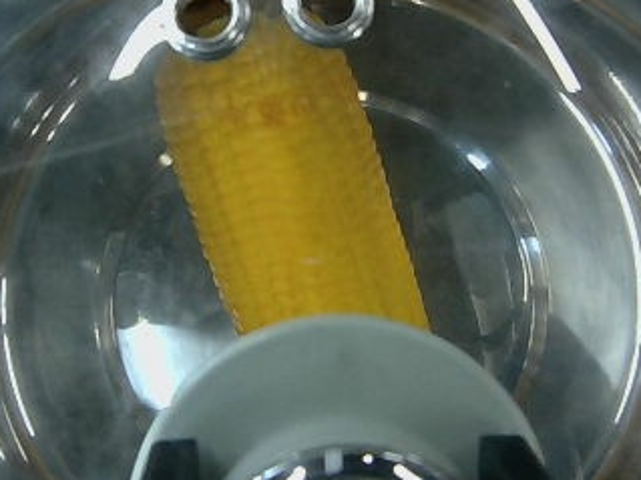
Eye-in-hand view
Looking through the camera, the surface at (495,135) is about 26.0 centimeters away.
The scene depth at the surface at (483,203) is 27.4 centimeters.
Measured from the camera, the surface at (491,254) is 27.8 centimeters away.
The scene depth at the surface at (230,454) is 15.0 centimeters.
The distance between the lens and the surface at (129,352) is 27.9 centimeters.
The surface at (597,466) is at a depth of 26.1 centimeters.
